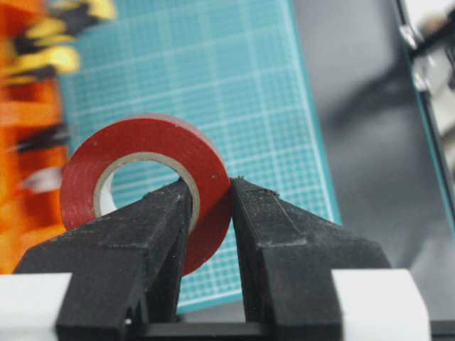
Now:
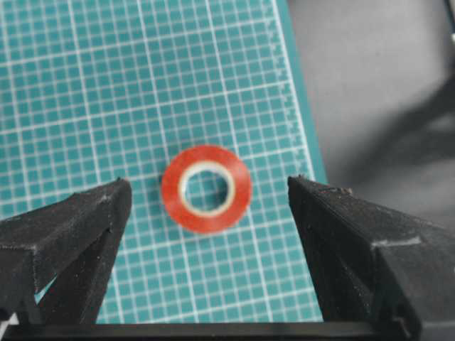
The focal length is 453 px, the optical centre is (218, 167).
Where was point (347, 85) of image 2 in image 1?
[332, 65]
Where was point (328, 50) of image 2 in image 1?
[320, 43]
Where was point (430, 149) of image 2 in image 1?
[384, 103]
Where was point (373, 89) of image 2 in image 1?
[349, 66]
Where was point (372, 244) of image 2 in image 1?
on the gripper
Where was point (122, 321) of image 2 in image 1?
hidden
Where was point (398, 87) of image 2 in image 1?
[364, 64]
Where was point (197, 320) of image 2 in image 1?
hidden
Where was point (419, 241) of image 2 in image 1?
on the gripper
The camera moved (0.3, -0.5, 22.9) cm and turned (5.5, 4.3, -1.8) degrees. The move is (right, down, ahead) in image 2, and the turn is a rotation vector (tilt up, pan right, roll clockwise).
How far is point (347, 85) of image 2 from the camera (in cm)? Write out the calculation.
Match in image 1: (332, 65)
Lens distortion: small
With the camera's turn undone = (332, 65) rotated by (-5.5, -4.3, 1.8) degrees = (297, 114)
Parallax in x = 297 - 347 = -50 px
Pixels from centre = 297 - 218 = 79 px
Depth = (focal length * move right - pixels from centre * move ahead) / parallax = (453 * 0.3 - 79 * 22.9) / (-50) = (135.9 - 1809.1) / (-50) = -1673.2 / (-50) = 33.5 cm
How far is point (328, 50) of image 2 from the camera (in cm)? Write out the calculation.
Match in image 1: (320, 43)
Lens distortion: small
With the camera's turn undone = (320, 43) rotated by (-5.5, -4.3, 1.8) degrees = (286, 93)
Parallax in y = 93 - 50 = 43 px
Pixels from centre = 93 - 167 = -74 px
Depth = (focal length * move down - pixels from centre * move ahead) / parallax = (453 * (-0.5) - (-74) * 22.9) / 43 = (-226.5 - (-1694.6)) / 43 = 1468.1 / 43 = 34.1 cm
